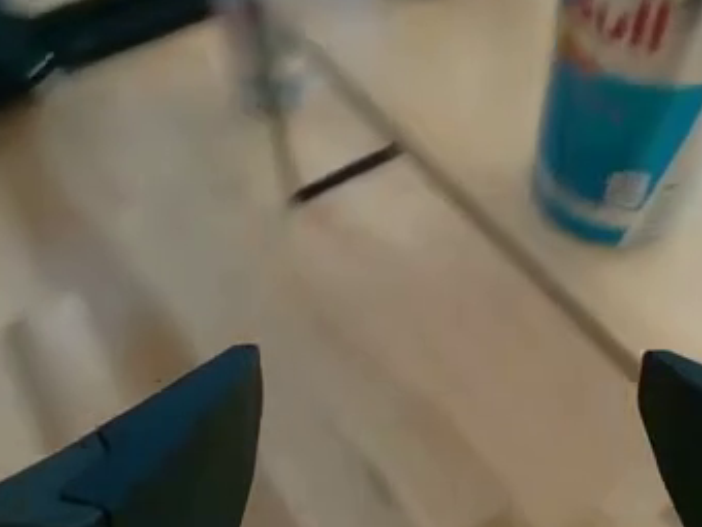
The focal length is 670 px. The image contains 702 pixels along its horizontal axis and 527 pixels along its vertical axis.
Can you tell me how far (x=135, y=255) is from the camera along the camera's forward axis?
16.85 inches

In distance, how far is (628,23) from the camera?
0.15 m

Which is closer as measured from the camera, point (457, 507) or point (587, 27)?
point (587, 27)

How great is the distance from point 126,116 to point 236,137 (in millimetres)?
92

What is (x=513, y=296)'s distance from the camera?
38.0 centimetres

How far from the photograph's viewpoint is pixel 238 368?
9.5cm

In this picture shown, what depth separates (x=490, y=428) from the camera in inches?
13.07

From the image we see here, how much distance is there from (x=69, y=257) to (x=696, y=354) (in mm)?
371

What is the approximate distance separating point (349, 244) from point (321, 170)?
71 mm

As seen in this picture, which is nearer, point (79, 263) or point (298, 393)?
point (298, 393)

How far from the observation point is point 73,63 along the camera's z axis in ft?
1.84

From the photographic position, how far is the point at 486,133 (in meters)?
0.25

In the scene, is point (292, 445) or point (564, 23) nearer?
point (564, 23)

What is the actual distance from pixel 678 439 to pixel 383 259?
319 mm

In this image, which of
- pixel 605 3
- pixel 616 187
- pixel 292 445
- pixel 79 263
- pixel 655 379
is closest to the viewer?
pixel 655 379

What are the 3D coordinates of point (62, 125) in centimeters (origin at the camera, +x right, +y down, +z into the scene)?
(-21.4, -10.4, 51.7)

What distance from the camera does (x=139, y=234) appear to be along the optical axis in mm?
439

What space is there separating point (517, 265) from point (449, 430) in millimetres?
140

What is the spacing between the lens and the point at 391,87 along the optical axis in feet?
0.89

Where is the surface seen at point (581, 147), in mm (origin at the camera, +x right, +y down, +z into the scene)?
(66, -33, 187)

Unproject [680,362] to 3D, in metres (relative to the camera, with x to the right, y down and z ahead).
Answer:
(0.048, 0.014, 0.093)

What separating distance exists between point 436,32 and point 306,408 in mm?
195

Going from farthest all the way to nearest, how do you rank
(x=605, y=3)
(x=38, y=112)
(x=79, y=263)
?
(x=38, y=112) > (x=79, y=263) > (x=605, y=3)
